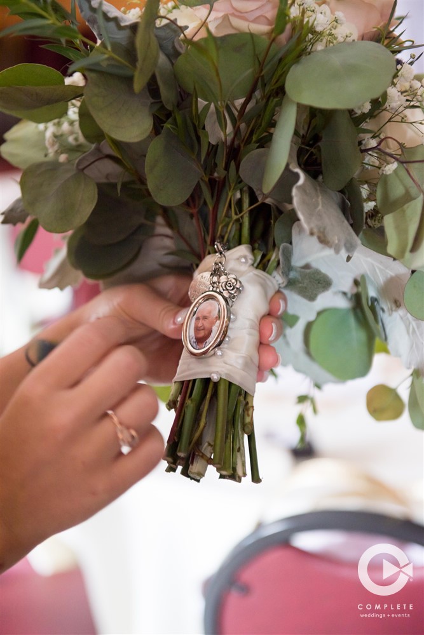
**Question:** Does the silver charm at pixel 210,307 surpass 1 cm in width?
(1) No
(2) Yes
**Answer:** (2) Yes

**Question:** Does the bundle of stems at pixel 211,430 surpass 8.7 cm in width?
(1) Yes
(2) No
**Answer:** (2) No

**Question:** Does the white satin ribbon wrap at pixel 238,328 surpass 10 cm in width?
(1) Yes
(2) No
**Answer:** (2) No

